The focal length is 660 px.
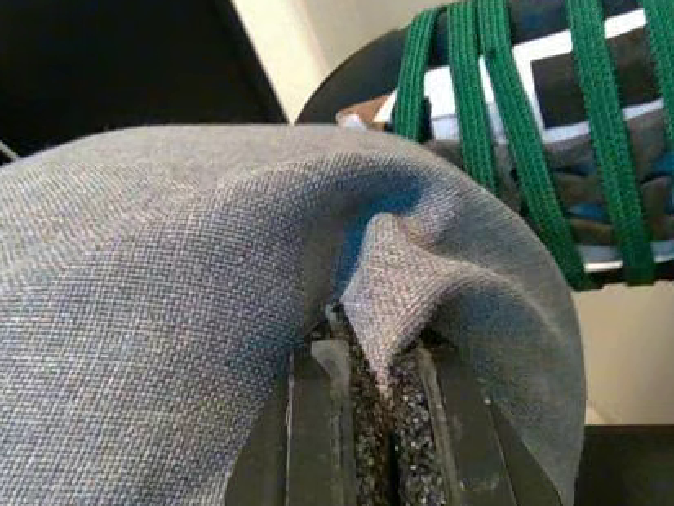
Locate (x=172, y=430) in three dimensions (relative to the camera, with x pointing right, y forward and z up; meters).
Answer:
(-0.022, 0.085, -0.023)

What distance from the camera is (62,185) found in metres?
0.123

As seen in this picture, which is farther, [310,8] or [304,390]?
[310,8]

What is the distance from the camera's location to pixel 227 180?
11.2 cm

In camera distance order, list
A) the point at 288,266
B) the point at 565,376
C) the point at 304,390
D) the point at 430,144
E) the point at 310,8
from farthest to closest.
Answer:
1. the point at 310,8
2. the point at 430,144
3. the point at 565,376
4. the point at 288,266
5. the point at 304,390

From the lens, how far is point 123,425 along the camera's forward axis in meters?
0.083

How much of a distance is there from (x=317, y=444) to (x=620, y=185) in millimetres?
269

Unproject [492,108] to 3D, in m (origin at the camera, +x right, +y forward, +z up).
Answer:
(0.073, 0.318, 0.069)

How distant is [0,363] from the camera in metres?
0.086

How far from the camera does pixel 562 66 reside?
0.302 meters

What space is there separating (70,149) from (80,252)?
2.07 inches

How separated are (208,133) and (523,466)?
10.2cm

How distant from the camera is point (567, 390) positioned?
14.0 centimetres

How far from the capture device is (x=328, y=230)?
0.113m

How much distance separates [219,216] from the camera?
0.103m

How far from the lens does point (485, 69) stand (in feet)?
1.042

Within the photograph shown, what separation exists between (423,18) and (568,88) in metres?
0.085

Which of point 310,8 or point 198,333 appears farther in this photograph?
point 310,8

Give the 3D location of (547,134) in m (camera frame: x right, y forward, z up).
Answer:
(0.098, 0.312, 0.055)

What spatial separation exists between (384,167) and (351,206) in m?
0.011

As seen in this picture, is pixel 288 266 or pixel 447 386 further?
pixel 288 266

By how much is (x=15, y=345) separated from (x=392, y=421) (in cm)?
5.2

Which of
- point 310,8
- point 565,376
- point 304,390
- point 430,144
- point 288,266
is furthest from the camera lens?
point 310,8
